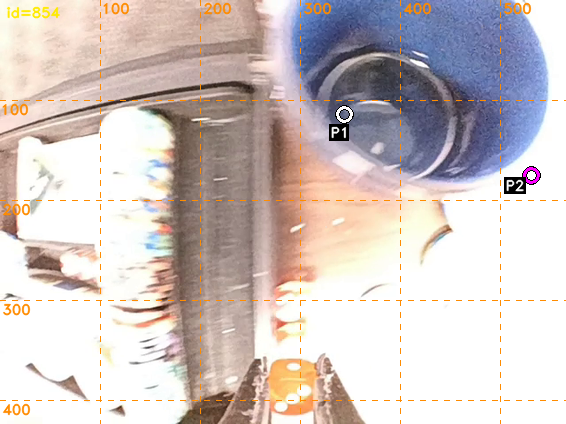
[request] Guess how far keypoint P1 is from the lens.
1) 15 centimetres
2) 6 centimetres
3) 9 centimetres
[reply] 1) 15 centimetres
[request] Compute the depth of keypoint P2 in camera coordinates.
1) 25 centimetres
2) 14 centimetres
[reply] 2) 14 centimetres
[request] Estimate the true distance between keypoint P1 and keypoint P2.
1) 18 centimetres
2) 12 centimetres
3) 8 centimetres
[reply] 2) 12 centimetres
